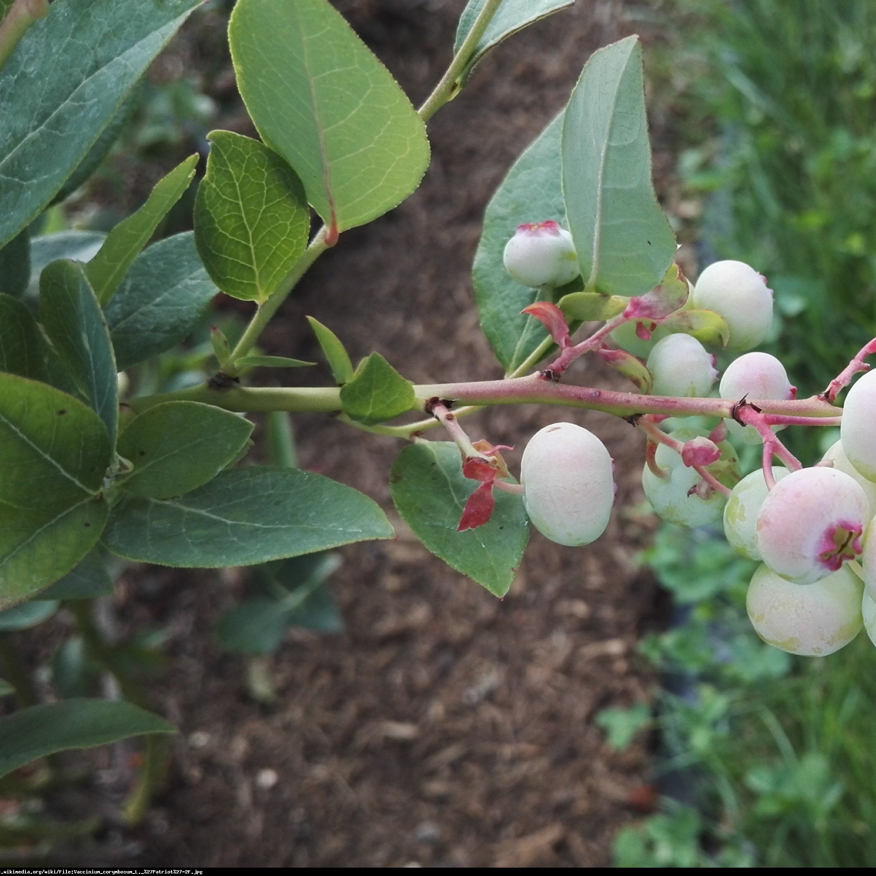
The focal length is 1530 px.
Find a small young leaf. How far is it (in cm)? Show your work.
Location: (245, 519)
Opposite edges: (103, 536), (379, 508)
Apparent size = √((379 - 103)² + (536 - 508)²) = 277 px
Physical size ≈ 2.6 cm
Depth = focal length · physical size / apparent size = 1530 · 2.6 / 277 = 14.4 cm
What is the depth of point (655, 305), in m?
0.151
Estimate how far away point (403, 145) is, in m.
0.143
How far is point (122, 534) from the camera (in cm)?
14.4
